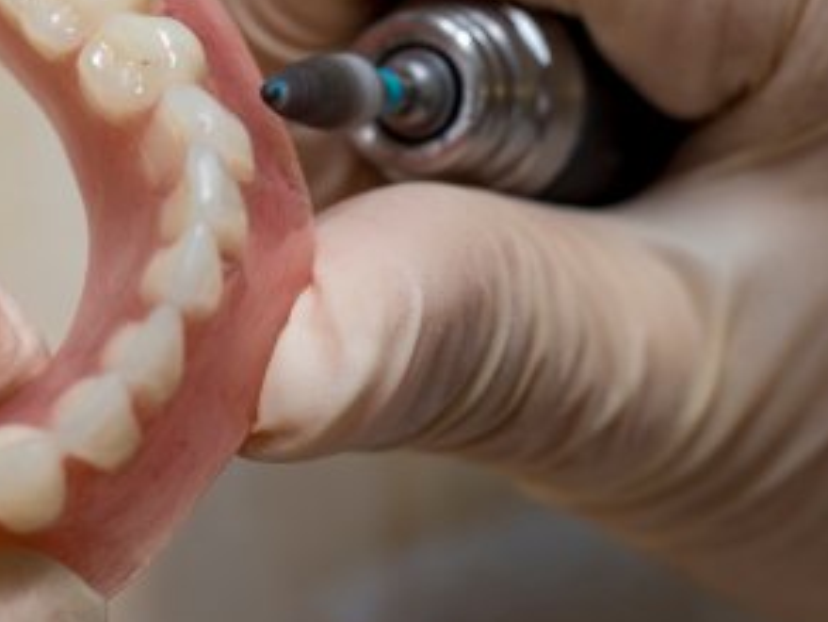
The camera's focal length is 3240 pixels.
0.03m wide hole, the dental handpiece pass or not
Yes
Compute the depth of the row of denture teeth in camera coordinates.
0.257m
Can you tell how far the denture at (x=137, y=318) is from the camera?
0.264m
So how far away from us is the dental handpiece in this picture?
0.316m
